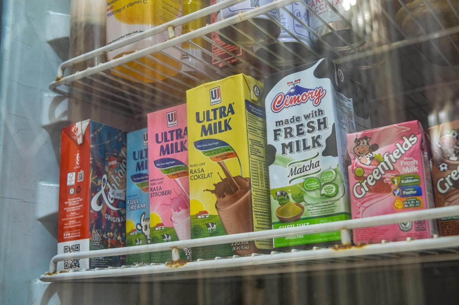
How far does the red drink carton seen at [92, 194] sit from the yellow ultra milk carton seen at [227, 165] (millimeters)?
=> I get 136 mm.
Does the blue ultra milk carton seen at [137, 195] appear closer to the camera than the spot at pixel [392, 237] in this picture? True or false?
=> False
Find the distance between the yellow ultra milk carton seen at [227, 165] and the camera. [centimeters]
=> Close to 54.6 cm.
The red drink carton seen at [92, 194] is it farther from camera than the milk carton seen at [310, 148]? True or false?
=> True
